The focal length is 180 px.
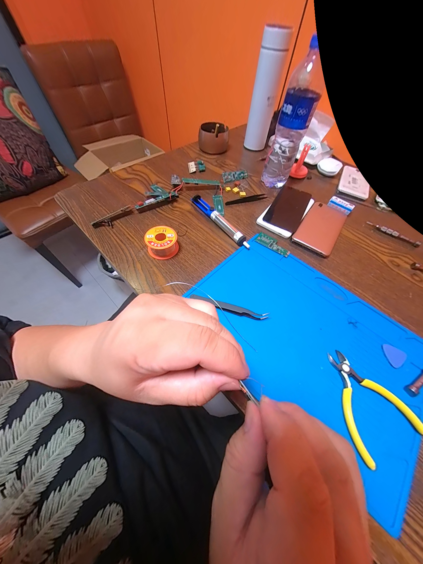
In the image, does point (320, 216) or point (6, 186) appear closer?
point (320, 216)

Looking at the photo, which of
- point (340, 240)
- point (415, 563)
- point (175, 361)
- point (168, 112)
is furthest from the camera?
point (168, 112)

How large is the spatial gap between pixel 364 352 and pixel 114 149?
1.296 meters

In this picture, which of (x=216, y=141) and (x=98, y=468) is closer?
(x=98, y=468)

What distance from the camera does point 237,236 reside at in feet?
1.119

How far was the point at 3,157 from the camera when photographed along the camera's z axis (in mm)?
753

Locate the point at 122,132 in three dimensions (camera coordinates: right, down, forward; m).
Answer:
(-0.559, -0.936, 1.143)

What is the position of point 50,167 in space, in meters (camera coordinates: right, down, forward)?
(-0.797, -0.567, 0.905)

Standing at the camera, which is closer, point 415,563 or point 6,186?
point 415,563

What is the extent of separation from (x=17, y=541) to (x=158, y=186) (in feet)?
1.712

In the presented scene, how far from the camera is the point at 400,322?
28.4cm

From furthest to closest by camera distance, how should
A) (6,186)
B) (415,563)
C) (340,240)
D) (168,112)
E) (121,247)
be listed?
(168,112) > (6,186) > (340,240) > (121,247) > (415,563)

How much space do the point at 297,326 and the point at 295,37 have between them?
0.608 meters

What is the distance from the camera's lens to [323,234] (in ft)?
1.214

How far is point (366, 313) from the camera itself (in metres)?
0.284

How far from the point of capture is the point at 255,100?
479 millimetres

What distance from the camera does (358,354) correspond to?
252 mm

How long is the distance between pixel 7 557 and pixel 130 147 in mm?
1309

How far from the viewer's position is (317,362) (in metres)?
0.247

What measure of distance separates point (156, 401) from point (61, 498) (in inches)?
6.56

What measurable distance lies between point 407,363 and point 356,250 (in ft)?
0.671

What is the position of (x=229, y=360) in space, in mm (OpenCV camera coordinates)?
(11, 49, 113)

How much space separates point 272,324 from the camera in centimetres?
27.6
